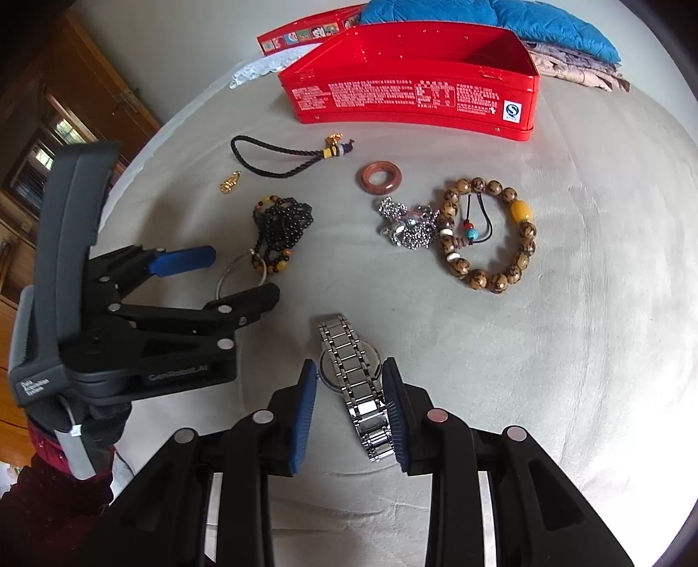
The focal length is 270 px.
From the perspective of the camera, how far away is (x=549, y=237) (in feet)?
0.441

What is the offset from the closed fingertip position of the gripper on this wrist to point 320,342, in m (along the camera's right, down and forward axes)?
(-0.017, -0.011, 0.021)

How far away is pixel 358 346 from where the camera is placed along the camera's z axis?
0.128 m

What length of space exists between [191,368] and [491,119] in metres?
0.270

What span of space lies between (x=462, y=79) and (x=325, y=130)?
144 millimetres

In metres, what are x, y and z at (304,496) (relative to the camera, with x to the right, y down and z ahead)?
(-0.024, 0.111, 0.117)

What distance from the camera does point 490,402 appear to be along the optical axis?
0.114 meters

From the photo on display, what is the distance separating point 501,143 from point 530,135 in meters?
0.041

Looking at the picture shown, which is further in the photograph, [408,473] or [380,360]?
[380,360]

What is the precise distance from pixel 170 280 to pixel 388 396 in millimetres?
222

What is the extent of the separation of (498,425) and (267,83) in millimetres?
583

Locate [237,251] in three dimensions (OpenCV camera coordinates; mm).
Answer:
(-87, -36, 197)

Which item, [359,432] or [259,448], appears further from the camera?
[359,432]

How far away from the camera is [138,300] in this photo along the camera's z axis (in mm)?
220

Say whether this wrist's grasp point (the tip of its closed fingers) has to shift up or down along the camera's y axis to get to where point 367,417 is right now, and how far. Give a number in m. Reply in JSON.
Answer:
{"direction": "down", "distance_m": 0.020}

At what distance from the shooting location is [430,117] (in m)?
0.193

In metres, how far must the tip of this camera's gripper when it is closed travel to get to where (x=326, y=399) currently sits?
0.024

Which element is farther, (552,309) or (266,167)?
(266,167)

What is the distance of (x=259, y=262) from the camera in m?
0.183

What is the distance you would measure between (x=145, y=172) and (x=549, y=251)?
63.2 centimetres

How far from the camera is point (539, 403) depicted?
0.343 feet

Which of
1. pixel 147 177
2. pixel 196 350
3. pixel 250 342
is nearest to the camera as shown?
pixel 196 350

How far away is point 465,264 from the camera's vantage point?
136mm

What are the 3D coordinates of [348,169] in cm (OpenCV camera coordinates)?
(0.0, -10.3, 19.9)

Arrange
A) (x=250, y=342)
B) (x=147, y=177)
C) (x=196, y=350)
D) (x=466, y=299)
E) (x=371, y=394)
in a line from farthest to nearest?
(x=147, y=177)
(x=250, y=342)
(x=466, y=299)
(x=371, y=394)
(x=196, y=350)

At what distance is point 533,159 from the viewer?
0.521 ft

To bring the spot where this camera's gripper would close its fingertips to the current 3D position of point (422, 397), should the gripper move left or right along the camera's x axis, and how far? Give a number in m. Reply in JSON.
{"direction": "right", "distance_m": 0.025}
